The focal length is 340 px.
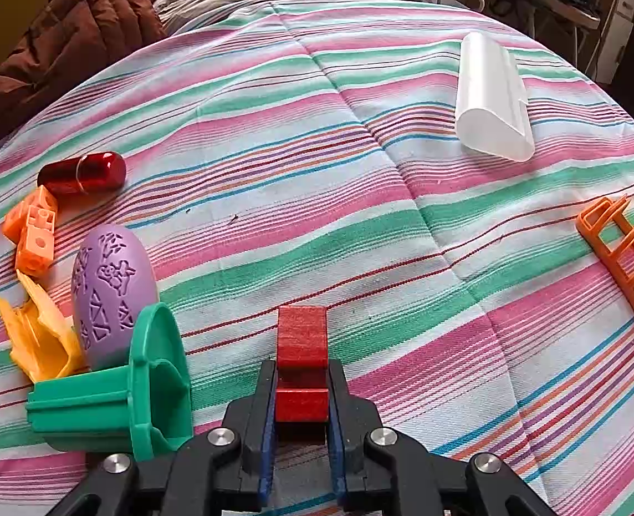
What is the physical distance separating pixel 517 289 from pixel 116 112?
1.008 feet

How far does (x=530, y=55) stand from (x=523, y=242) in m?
0.302

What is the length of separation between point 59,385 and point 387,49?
32.8 centimetres

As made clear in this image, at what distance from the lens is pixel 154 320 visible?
107 millimetres

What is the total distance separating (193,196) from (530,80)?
1.024 feet

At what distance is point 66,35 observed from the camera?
256mm

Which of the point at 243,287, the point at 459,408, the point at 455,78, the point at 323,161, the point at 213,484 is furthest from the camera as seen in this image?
the point at 455,78

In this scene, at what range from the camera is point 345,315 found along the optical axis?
134 millimetres

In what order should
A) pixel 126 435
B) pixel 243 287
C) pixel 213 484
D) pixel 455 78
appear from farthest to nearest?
1. pixel 455 78
2. pixel 243 287
3. pixel 126 435
4. pixel 213 484

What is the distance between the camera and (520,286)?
135 millimetres

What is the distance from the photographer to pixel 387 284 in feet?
0.459

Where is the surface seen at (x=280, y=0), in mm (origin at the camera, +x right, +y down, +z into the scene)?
(-38, -313, 325)

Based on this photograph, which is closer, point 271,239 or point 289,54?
point 271,239

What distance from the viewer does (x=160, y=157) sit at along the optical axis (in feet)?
0.637

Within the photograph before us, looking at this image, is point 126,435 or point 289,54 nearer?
point 126,435

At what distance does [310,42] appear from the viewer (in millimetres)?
270

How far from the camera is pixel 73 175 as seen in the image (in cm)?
16.7

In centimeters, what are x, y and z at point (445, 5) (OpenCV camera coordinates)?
(18.6, -36.1, 36.3)

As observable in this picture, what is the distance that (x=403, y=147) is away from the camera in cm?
18.5

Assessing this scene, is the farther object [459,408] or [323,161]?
[323,161]

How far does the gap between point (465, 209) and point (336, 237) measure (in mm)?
70

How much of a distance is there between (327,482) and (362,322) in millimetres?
63

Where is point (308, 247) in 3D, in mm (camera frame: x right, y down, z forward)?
(-4, -5, 152)
